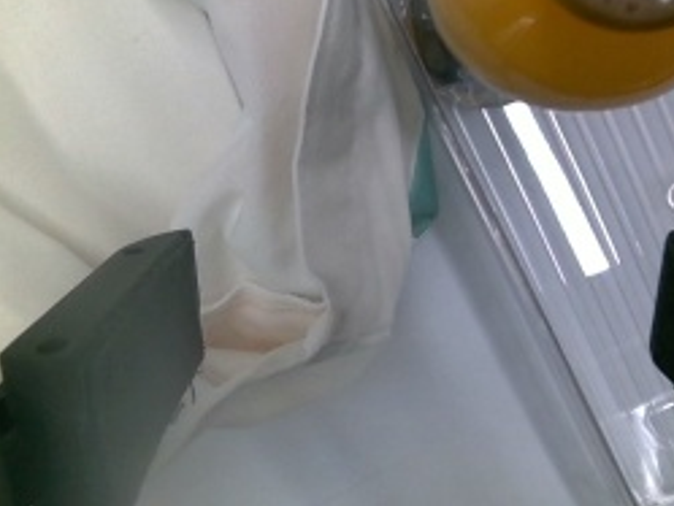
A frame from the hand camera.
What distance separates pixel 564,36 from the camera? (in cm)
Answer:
9.6cm.
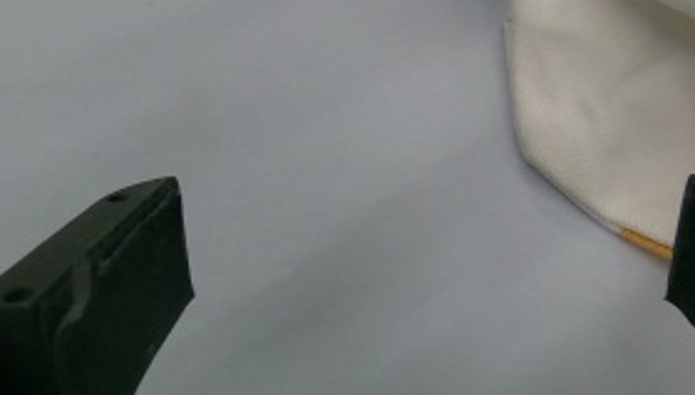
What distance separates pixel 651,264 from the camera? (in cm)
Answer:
14.4cm.
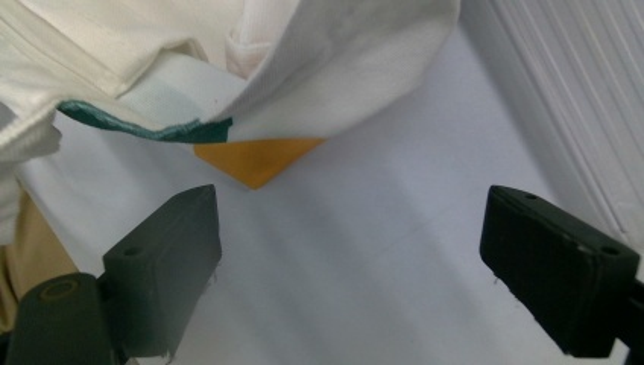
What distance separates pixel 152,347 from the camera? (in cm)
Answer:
6.7cm.
